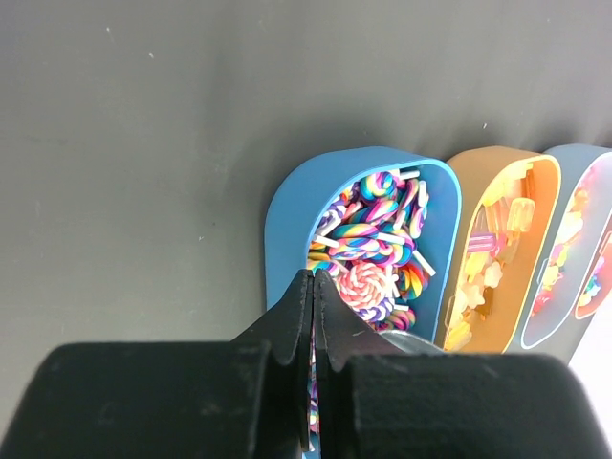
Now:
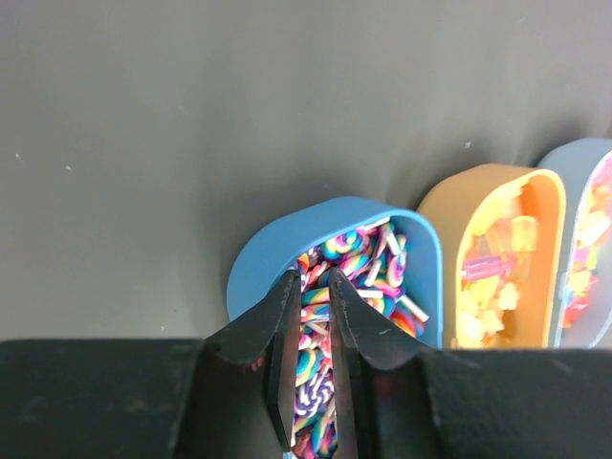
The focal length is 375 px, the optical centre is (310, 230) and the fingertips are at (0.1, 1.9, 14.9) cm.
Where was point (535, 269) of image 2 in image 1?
[521, 252]
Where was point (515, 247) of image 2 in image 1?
[510, 226]
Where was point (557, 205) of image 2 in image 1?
[555, 193]
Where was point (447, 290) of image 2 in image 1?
[456, 249]
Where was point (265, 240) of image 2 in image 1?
[308, 173]
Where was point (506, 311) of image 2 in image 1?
[487, 289]
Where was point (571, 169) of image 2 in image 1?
[565, 168]
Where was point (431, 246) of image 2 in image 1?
[453, 204]
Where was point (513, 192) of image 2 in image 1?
[521, 173]
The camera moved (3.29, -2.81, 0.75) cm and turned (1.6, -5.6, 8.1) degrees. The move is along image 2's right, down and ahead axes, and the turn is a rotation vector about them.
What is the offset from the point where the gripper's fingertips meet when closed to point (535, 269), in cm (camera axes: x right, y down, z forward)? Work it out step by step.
In image 1: (521, 252)
Lens distortion: small
With the camera's turn undone = (521, 252) rotated by (-1.6, 5.6, -8.1) degrees = (574, 230)
Disparity in x = 574 − 535 = 39 px
Pixels from centre = 574 − 310 = 264 px
Depth = (focal length × move right − pixels from centre × move ahead) / disparity = (375 × 3.29 − 264 × 0.75) / 39 = (1233.75 − 198) / 39 = 1035.75 / 39 = 26.6 cm
Right of the camera ≈ 16.1 cm
Down from the camera ≈ 2.8 cm
From the fingertips = (right, down, depth) − fingertips = (16.1, 2.8, 26.6) − (0.1, 1.9, 14.9) = (16.0, 0.9, 11.7) cm
Between the fingers? no
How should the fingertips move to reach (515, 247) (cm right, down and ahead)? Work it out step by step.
In image 1: (510, 226)
Lens distortion: small
With the camera's turn undone = (510, 226) rotated by (-1.6, 5.6, -8.1) degrees = (557, 204)
Disparity in y = 204 − 247 = -43 px
Pixels from centre = 204 − 230 = -26 px
Depth = (focal length × move down − pixels from centre × move ahead) / disparity = (375 × (-2.81) − (-26) × 0.75) / (-43) = (-1053.75 − (-19.5)) / (-43) = -1034.25 / (-43) = 24.1 cm
Right of the camera ≈ 13.4 cm
Down from the camera ≈ 1.1 cm
From the fingertips = (right, down, depth) − fingertips = (13.4, 1.1, 24.1) − (0.1, 1.9, 14.9) = (13.3, -0.8, 9.2) cm
Between the fingers? no
